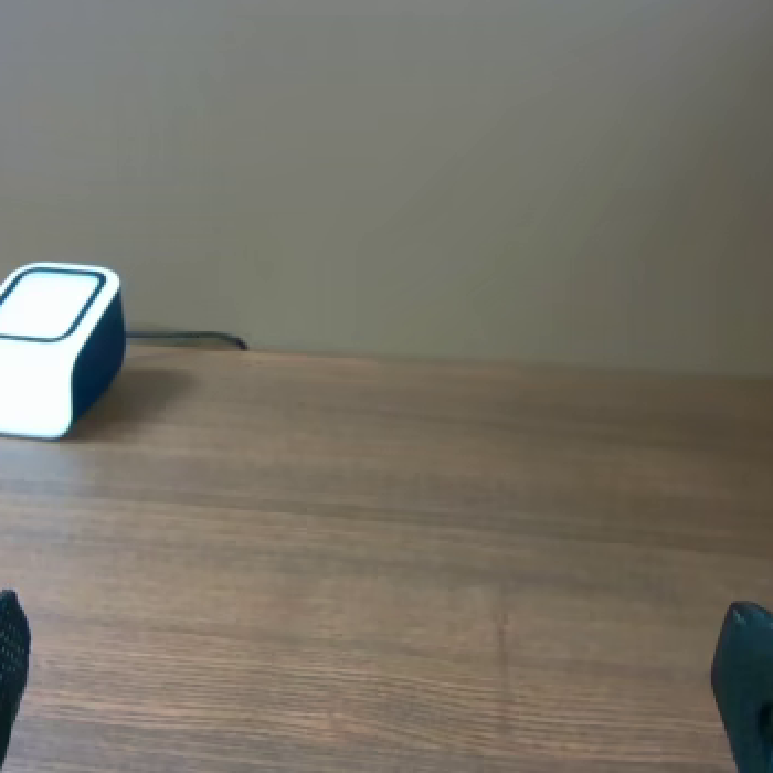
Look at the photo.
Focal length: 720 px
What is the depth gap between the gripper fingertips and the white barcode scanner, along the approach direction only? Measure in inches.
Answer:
14.6in
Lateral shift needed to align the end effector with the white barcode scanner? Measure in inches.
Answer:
8.8in left
